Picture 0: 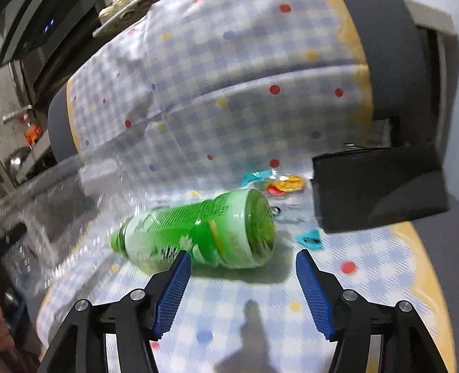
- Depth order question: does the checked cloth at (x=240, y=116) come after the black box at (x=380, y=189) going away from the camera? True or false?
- true
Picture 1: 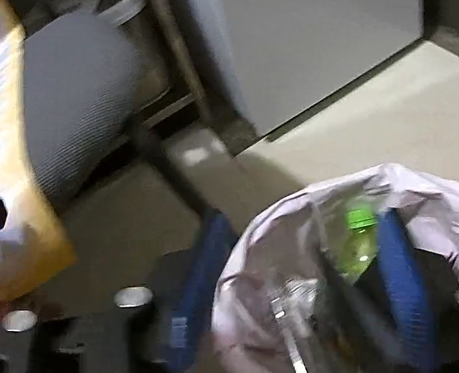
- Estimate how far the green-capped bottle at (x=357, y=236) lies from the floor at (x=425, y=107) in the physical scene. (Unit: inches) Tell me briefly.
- Best guess: 19.9 in.
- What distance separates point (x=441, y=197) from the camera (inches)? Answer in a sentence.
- Its depth is about 13.9 in.
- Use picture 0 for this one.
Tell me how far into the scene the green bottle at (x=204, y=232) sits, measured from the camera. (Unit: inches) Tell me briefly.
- 6.2 in, roughly.
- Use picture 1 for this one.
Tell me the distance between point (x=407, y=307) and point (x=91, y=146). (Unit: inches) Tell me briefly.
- Around 9.7 in.
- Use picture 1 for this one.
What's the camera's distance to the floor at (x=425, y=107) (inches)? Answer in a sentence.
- It's 30.6 in away.
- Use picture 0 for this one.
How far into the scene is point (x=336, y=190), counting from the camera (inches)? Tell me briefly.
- Estimated at 6.8 in.
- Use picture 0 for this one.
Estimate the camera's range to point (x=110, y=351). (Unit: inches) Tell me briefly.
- Roughly 5.4 in.
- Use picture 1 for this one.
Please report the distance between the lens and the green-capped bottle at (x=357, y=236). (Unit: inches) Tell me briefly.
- Roughly 16.7 in.
